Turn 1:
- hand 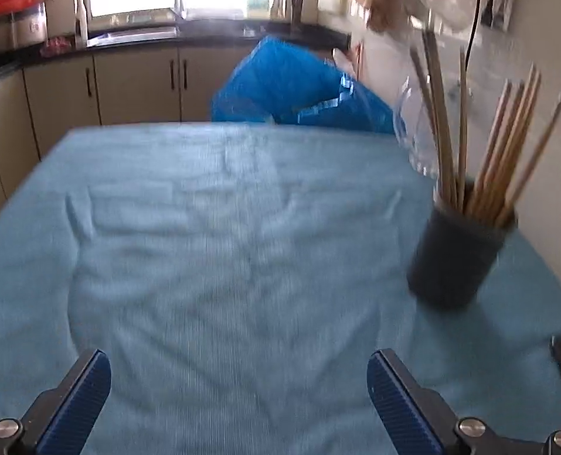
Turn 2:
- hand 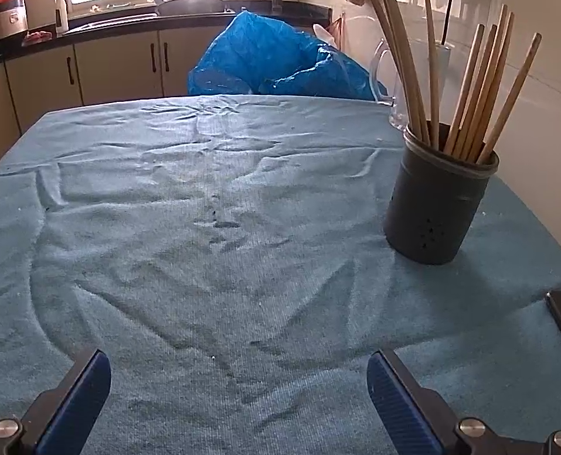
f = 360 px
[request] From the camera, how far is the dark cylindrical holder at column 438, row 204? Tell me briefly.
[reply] 0.260 m.
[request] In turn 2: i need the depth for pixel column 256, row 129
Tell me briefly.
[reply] 0.481 m or so.
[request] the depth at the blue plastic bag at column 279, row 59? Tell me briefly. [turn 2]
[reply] I'd estimate 0.829 m.
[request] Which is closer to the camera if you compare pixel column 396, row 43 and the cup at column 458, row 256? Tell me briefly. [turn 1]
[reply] The cup at column 458, row 256.
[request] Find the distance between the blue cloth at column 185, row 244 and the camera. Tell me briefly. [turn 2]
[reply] Somewhere near 0.286 m.
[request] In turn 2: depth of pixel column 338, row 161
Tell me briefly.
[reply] 0.422 m.
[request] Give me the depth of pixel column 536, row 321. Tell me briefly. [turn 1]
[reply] Close to 0.305 m.
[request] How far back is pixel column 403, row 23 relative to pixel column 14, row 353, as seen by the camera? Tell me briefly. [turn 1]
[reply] Pixel column 403, row 23 sits 0.732 m further back.
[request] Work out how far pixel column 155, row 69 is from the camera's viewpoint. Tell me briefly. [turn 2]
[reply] Pixel column 155, row 69 sits about 1.353 m away.
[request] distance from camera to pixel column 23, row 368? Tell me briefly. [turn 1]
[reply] Around 0.199 m.
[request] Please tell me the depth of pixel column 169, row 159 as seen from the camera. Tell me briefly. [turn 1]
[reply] 0.490 m from the camera.
